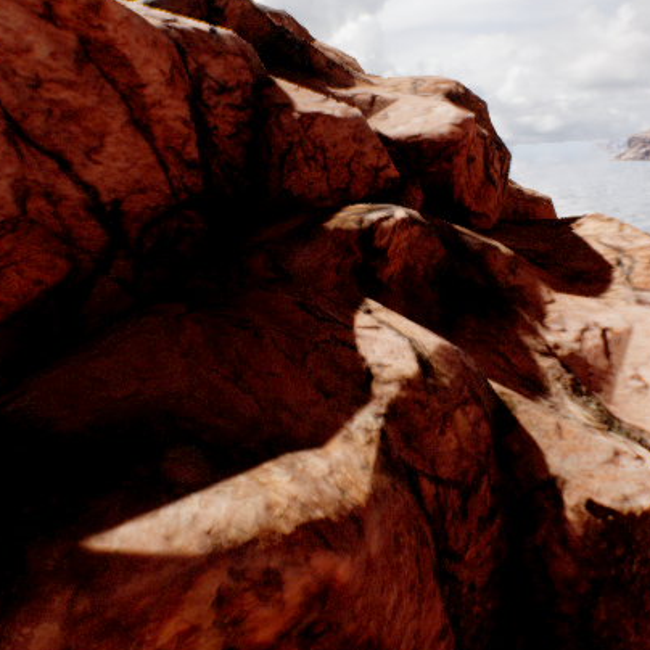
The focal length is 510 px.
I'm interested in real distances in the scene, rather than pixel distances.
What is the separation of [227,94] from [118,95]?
15.4 ft

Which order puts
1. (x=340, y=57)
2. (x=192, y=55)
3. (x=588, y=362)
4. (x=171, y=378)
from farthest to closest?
(x=340, y=57), (x=192, y=55), (x=588, y=362), (x=171, y=378)

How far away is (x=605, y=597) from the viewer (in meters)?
11.1

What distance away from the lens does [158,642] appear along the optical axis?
635 cm

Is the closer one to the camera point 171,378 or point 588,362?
point 171,378

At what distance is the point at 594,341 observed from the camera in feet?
54.9

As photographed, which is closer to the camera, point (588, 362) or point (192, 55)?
point (588, 362)

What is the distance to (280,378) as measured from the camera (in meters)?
11.0

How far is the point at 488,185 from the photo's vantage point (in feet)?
83.5

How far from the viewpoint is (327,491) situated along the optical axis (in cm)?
827

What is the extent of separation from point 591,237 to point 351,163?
474 inches

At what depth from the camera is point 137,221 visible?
16.2 meters

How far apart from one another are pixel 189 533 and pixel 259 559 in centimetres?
92

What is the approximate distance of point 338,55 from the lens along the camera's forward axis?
39.5 metres

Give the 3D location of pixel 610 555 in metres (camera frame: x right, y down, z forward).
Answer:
(6.03, 4.79, 11.09)

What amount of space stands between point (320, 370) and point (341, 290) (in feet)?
13.9

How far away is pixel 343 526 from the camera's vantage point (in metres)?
7.75

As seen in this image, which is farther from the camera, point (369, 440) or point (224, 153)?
point (224, 153)

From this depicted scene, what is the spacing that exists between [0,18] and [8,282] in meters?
7.06

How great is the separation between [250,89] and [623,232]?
57.9 feet

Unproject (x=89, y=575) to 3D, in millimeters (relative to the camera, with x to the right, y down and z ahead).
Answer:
(-2463, 2590, 6024)

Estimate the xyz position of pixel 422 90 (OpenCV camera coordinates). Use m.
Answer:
(5.49, -13.21, 27.26)

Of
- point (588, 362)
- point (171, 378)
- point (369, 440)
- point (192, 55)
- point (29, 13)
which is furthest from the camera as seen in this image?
point (192, 55)
